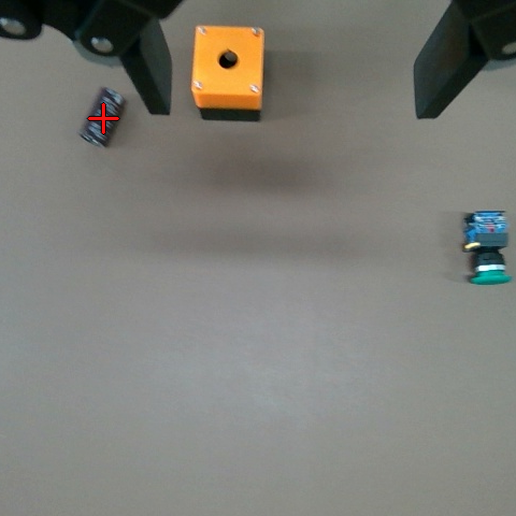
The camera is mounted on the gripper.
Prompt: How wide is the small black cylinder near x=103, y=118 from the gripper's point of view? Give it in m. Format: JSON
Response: {"answer_m": 0.032}

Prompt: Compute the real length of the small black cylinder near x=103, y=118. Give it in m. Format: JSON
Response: {"answer_m": 0.066}

